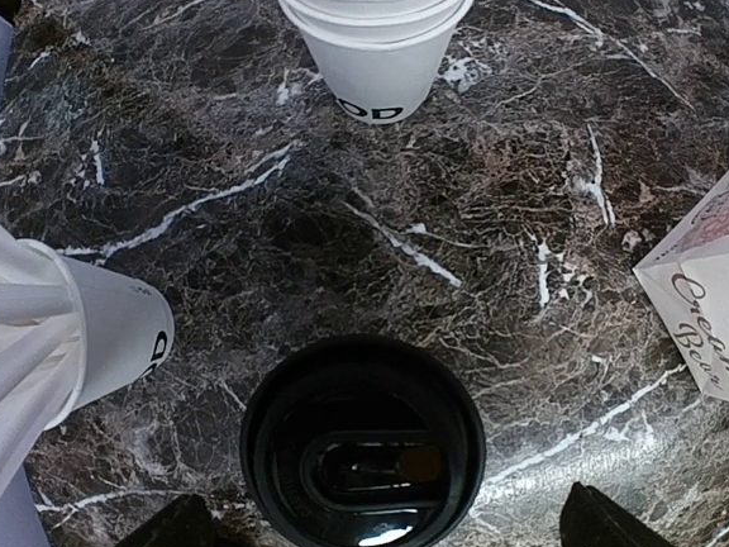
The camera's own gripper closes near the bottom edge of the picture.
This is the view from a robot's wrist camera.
**Question:** how far left or right do the fingers have to go to be in line with the black lid @ x=365, y=434
**Answer:** For the fingers to line up with the black lid @ x=365, y=434, the hand should shift 7 millimeters to the left.

**Question:** Question for the scene: gripper goes 20 millimeters ahead in its facing direction — is the black lid @ x=365, y=434 still beyond it? (yes/no)
**Answer:** Yes.

**Question:** Move the end effector until it points at the white cup @ x=381, y=81 — how far in each direction, sideways and vertical?
**Answer:** Getting the TCP in line with the white cup @ x=381, y=81 takes 2 millimeters to the left and 101 millimeters up.

**Question:** Along the gripper's pointing direction, would the white cup @ x=381, y=81 lie beyond a 70 millimeters advance? (yes/no)
**Answer:** Yes.

